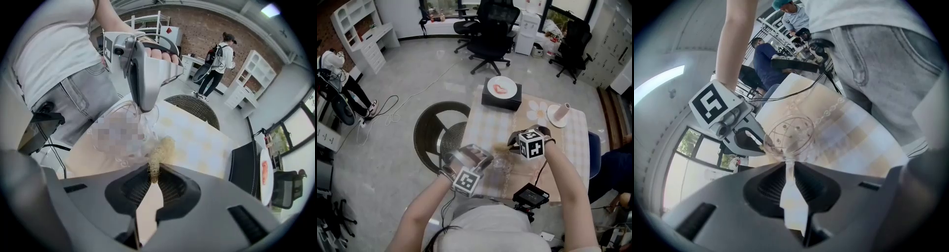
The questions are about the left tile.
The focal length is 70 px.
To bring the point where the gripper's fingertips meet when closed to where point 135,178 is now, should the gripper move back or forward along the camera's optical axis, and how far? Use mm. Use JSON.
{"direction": "back", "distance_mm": 43}

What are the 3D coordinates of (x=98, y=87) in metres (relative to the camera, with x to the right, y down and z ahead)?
(-0.185, -0.131, 0.190)

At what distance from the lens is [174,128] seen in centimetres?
22.2

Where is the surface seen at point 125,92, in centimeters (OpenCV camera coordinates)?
(-68.7, -80.7, 156.9)

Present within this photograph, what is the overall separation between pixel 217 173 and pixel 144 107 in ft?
0.86

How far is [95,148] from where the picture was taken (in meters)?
0.17

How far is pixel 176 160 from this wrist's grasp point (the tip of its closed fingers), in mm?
97

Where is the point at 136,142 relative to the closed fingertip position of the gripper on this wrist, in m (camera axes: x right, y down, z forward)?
(-0.042, -0.015, 0.081)

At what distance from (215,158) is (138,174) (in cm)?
23.2

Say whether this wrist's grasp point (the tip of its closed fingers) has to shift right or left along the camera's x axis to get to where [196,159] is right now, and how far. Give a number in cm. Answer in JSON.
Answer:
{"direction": "right", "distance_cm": 11.8}

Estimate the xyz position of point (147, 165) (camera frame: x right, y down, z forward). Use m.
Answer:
(-0.011, 0.054, 0.101)

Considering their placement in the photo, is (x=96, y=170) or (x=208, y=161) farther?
(x=208, y=161)

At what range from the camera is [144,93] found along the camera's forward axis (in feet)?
0.34

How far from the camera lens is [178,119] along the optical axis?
240 millimetres

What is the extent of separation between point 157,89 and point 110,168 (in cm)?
19.9

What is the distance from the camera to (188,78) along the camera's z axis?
2168 mm

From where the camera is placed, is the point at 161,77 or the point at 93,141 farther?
the point at 93,141

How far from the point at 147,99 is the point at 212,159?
23.8 centimetres

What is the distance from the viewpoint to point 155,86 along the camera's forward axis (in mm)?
102

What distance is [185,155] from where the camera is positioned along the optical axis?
0.18 meters

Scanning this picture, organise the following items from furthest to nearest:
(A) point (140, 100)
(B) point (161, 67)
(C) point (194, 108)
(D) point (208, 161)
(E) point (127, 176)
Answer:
(C) point (194, 108)
(D) point (208, 161)
(A) point (140, 100)
(B) point (161, 67)
(E) point (127, 176)

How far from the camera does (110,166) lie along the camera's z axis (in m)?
0.15

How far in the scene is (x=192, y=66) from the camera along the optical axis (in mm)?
1845

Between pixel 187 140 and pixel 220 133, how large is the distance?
0.15m

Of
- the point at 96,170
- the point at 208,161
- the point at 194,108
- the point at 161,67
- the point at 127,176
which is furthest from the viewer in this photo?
the point at 194,108

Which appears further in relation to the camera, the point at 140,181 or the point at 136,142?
the point at 136,142

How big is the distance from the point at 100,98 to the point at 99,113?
0.182 feet
